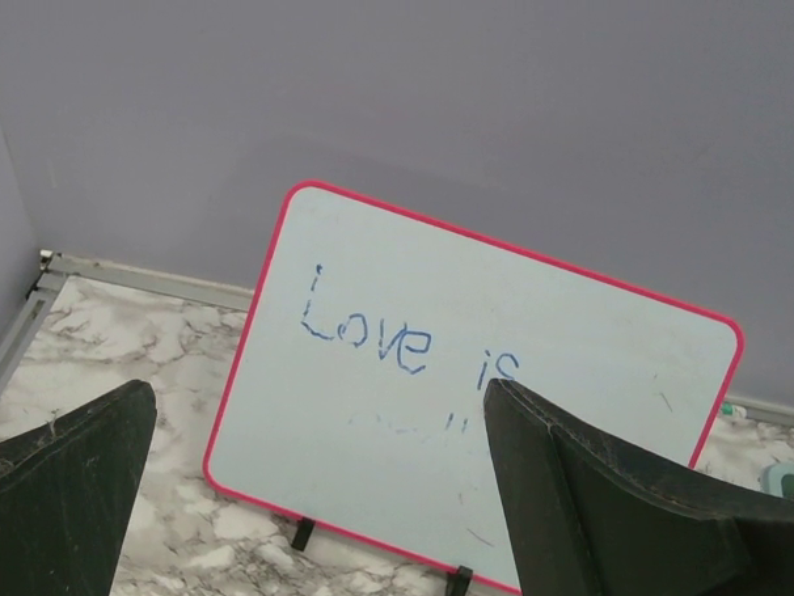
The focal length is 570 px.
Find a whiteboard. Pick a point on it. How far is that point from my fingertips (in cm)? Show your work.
Where the fingertips would meet: at (321, 393), depth ≈ 14.9 cm
Whiteboard: at (408, 311), depth ≈ 50.2 cm
Forward = object depth - fingertip depth = 50.2 - 14.9 = 35.3 cm
Right of the fingertips ≈ 5.9 cm
Down from the fingertips ≈ -2.8 cm
Total distance = √(forward² + right² + down²) = √(35.3² + 5.9² + (-2.8)²) = 35.9 cm
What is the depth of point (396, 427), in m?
0.513
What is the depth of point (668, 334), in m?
0.488
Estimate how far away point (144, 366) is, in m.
0.619
